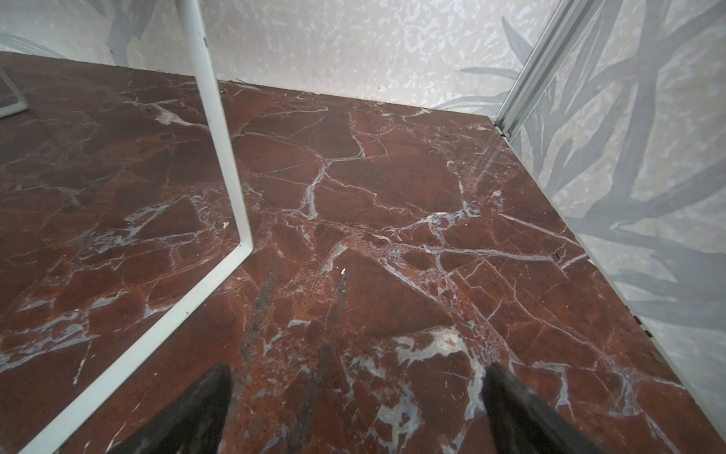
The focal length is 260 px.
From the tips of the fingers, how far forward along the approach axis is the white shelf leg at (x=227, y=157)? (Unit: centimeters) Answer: 7.8
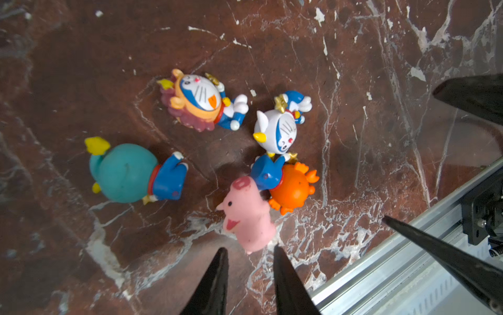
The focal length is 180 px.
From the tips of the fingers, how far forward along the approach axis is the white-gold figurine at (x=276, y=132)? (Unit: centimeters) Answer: 4.5
